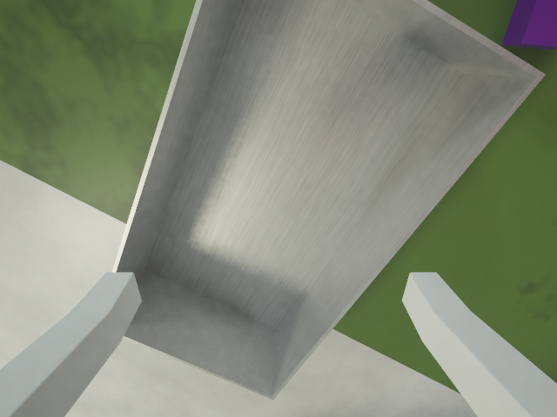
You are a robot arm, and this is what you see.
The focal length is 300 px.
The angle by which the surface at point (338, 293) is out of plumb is 0 degrees.
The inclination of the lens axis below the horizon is 64 degrees.
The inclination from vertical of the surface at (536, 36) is 90 degrees.
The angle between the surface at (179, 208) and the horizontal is 0 degrees.
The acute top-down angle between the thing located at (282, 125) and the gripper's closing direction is 64 degrees.
